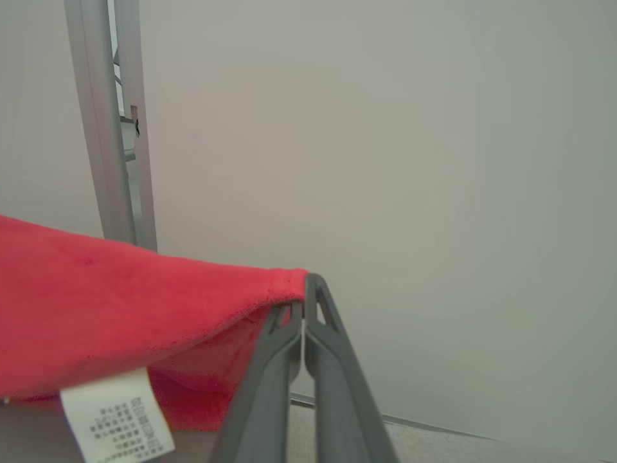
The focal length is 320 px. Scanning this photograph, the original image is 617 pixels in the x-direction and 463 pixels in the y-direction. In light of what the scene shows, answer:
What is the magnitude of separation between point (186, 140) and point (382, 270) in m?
0.28

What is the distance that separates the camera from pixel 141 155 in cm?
38.8

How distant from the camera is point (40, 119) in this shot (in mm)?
384

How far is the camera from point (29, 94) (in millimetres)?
373

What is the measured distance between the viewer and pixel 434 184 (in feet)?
1.14

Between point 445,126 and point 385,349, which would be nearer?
point 445,126

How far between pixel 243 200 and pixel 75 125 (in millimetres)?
219

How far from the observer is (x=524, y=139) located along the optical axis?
316mm

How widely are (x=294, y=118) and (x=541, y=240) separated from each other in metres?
0.30

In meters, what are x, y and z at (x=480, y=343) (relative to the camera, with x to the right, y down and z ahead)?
(0.226, 0.147, 0.409)

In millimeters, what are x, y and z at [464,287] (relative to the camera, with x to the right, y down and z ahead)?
(189, 68, 385)

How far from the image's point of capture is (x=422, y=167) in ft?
1.12

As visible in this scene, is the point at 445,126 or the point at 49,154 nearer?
the point at 445,126

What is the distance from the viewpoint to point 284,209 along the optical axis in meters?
0.39

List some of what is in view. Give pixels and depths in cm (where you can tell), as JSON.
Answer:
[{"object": "garment", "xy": [49, 302]}, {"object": "metal post", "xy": [110, 128], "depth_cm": 37.6}, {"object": "pale wall", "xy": [434, 160], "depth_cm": 33.8}]

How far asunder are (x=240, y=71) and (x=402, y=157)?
19.0 cm

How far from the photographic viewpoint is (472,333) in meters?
0.41

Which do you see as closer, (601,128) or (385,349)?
(601,128)
